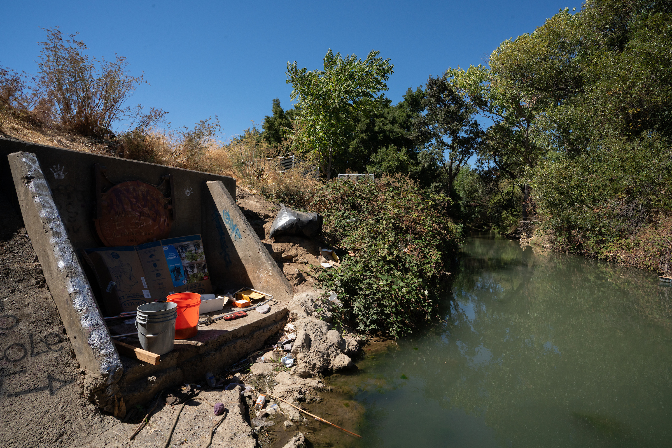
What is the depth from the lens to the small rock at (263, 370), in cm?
369.9
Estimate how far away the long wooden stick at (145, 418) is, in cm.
245.1
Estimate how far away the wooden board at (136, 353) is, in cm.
276.0
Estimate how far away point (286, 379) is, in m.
3.543
